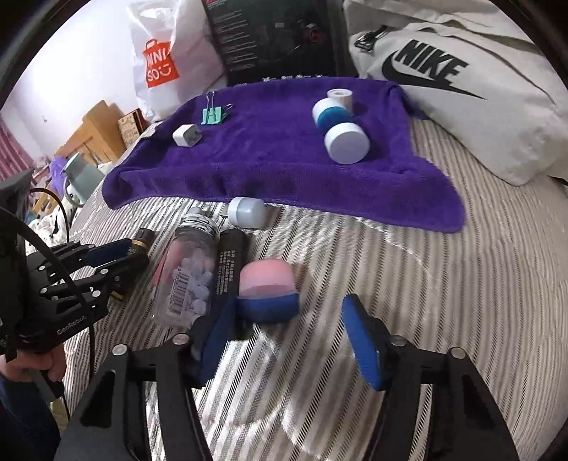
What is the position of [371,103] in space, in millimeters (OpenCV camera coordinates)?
(104, -174, 221)

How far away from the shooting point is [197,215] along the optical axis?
5.76 inches

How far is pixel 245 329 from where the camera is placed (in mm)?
125

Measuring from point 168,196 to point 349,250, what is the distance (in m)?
0.194

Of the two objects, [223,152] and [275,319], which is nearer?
[275,319]

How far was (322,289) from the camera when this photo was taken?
131 mm

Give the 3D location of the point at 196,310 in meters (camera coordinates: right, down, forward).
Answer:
(-0.058, 0.043, 0.124)

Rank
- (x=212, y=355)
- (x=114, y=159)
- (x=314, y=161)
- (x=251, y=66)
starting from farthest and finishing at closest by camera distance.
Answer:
(x=114, y=159) → (x=251, y=66) → (x=314, y=161) → (x=212, y=355)

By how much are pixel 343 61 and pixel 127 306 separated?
440 mm

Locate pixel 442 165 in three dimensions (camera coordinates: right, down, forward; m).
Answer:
(0.150, -0.075, 0.166)

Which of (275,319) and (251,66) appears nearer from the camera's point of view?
(275,319)

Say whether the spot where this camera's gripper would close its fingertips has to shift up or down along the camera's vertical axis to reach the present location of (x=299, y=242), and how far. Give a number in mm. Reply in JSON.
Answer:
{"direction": "up", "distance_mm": 36}

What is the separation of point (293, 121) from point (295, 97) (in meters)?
0.064

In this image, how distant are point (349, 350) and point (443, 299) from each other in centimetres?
6.9

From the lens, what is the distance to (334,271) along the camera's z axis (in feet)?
0.446

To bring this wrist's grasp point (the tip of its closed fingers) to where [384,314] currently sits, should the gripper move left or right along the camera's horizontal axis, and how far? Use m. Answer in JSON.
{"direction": "right", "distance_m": 0.055}

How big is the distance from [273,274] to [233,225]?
59mm

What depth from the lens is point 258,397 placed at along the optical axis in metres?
0.102

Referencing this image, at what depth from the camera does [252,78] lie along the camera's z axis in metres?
0.318

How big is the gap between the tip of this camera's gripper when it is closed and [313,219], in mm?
63

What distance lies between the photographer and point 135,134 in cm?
59.3

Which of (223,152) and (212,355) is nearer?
(212,355)

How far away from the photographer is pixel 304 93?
9.95 inches

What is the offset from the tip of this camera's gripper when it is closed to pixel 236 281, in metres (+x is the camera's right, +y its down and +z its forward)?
(-0.035, -0.011, 0.005)

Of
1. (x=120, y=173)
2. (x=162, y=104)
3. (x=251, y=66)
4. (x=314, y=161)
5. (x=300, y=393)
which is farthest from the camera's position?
(x=162, y=104)

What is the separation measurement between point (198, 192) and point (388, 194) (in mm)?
157

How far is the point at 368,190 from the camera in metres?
0.128
